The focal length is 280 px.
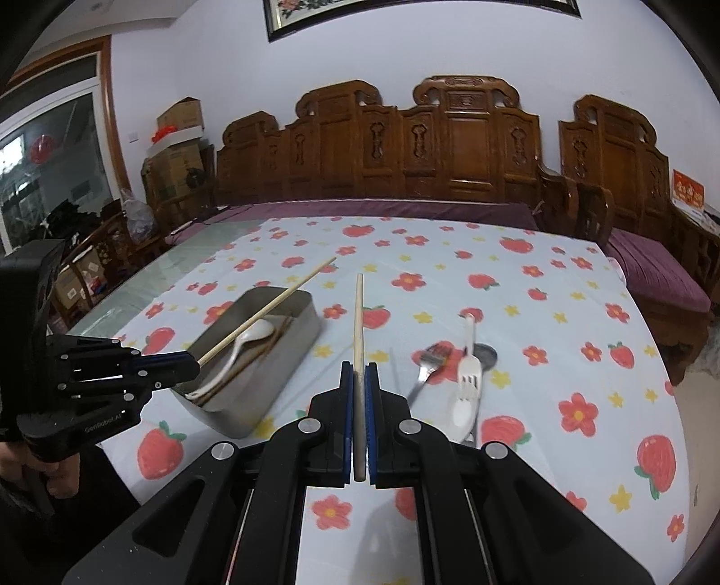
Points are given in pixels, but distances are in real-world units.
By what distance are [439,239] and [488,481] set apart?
1.921ft

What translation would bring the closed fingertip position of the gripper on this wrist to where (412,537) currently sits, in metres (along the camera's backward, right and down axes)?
(-0.030, 0.042, 0.151)

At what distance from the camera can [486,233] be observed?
23.31 inches

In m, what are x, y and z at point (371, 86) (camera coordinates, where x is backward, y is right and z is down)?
(-1.111, 0.065, -1.121)

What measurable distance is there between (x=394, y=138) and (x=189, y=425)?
1.401 meters

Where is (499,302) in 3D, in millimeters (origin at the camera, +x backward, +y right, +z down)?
(-386, 215, -2)

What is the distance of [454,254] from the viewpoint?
0.522 metres

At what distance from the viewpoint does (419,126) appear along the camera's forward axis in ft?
3.707

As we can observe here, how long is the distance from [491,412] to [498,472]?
225 mm

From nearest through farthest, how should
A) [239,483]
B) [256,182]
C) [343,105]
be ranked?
1. [239,483]
2. [343,105]
3. [256,182]

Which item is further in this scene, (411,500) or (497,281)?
(497,281)

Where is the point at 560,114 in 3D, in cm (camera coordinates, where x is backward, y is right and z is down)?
(-80.5, 94.8, -88.6)

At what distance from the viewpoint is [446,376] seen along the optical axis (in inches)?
11.59

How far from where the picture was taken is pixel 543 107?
32.62 inches

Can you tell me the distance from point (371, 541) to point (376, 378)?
17.0 centimetres

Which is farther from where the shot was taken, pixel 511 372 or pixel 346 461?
pixel 511 372

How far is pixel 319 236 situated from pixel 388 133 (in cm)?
89.4

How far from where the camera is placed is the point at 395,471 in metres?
0.066

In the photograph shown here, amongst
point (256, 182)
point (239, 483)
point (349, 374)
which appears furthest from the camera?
point (256, 182)

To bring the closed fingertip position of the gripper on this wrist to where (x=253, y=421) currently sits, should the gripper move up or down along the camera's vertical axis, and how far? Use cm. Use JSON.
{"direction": "down", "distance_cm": 8.9}

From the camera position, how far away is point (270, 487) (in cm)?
5.4

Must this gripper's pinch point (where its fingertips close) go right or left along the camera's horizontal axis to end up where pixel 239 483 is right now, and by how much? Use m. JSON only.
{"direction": "left", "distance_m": 0.035}

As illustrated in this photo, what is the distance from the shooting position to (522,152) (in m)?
0.965

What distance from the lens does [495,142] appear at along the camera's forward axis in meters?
1.004

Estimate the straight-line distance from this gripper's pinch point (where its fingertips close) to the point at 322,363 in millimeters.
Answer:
214

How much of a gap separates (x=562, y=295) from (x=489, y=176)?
942mm

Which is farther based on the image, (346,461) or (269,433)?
(269,433)
